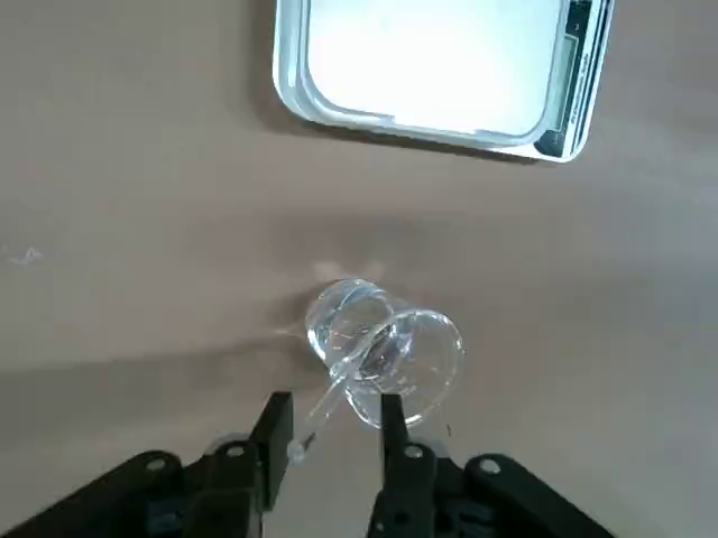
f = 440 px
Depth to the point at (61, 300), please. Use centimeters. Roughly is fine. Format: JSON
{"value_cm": 19}

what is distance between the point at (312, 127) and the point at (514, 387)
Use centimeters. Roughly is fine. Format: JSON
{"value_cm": 24}

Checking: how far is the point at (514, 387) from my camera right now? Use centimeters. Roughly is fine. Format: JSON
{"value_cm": 33}

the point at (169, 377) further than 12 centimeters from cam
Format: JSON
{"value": true}

